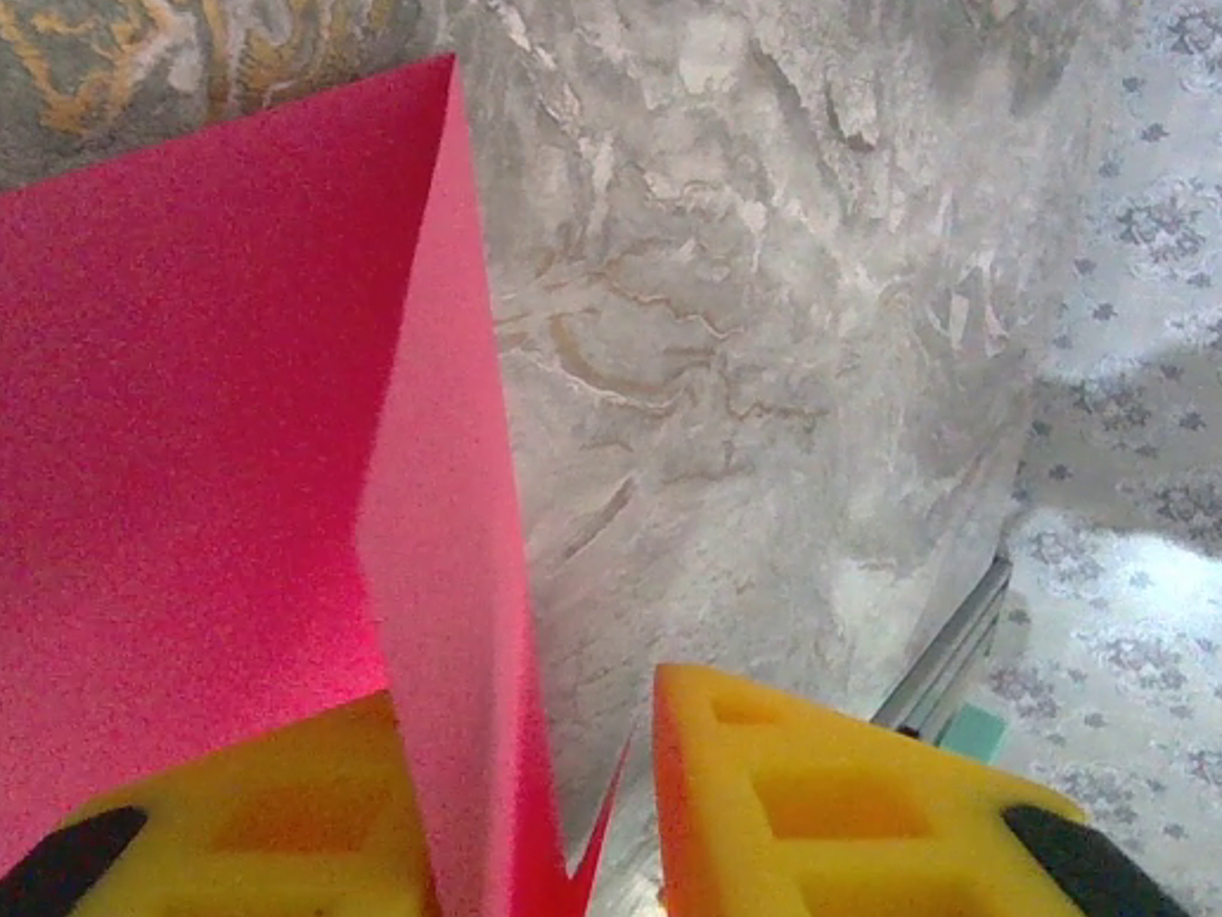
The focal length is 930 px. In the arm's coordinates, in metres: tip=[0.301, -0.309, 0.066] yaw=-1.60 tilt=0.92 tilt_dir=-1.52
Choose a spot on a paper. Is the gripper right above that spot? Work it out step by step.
Paper: pixel (152, 486)
Where the gripper would land: (286, 562)
Error right in the picture ≈ -0.016 m
Error up in the picture ≈ 0.018 m
Picture right, in the arm's axes = (cos(yaw), sin(yaw)) = (cos(-1.60), sin(-1.60)) = (-0.029, -1.000)
Picture up, in the arm's axes = (-sin(yaw), cos(yaw)) = (1.000, -0.029)
Move = error right × picture right + error up × picture up = -0.016 × (-0.029, -1.000) + 0.018 × (1.000, -0.029) = (0.018, 0.015) m
New position = tip + move = (0.301, -0.309) + (0.018, 0.015) = (0.319, -0.294) m
Length of the move = √(0.018² + 0.015²) = 0.023 m
Lined up (within 0.02 m)? 0.023 ≥ 0.02, so no
